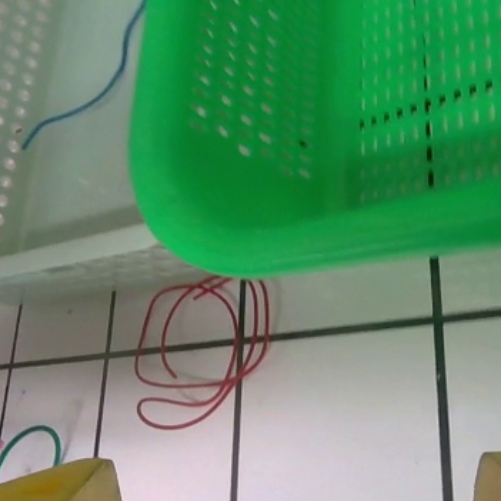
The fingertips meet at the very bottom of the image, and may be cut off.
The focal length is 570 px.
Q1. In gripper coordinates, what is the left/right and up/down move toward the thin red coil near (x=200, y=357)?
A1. left 4.6 cm / down 9.5 cm

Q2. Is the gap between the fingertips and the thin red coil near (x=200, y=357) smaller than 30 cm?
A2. yes

